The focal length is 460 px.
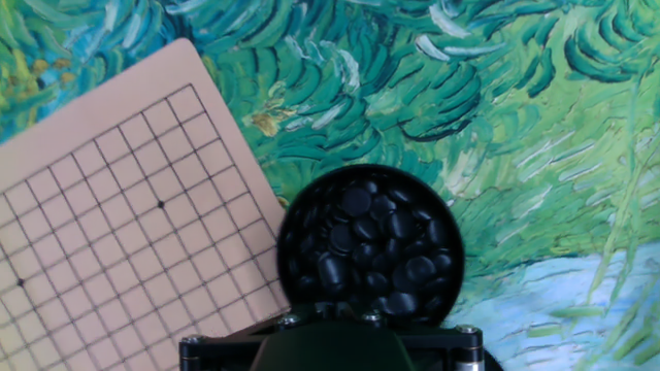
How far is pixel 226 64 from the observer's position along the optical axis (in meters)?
0.365

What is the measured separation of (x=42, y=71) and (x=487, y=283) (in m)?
0.390

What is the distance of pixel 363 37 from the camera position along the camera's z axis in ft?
1.167

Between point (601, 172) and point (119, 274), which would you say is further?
point (119, 274)

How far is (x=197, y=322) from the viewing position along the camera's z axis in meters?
0.376

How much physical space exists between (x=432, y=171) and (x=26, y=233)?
33.3 centimetres

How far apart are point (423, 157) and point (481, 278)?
0.103 metres

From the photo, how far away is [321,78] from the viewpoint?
0.361 metres

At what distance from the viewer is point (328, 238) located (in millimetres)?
332

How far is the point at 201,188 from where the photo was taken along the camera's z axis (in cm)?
37.1

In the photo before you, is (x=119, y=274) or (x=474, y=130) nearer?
(x=474, y=130)

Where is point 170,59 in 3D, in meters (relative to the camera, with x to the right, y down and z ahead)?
(-0.128, -0.105, 0.367)

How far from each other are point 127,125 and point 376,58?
0.204m

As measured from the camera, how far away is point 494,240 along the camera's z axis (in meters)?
0.355

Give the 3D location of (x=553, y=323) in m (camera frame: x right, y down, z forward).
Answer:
(0.166, 0.099, 0.354)

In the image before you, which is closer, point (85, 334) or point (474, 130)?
point (474, 130)

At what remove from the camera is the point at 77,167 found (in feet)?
1.239

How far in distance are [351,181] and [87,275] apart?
0.761ft

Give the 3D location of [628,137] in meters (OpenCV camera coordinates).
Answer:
(0.217, -0.040, 0.343)

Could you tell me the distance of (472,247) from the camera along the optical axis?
35.5cm

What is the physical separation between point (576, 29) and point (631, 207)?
137mm
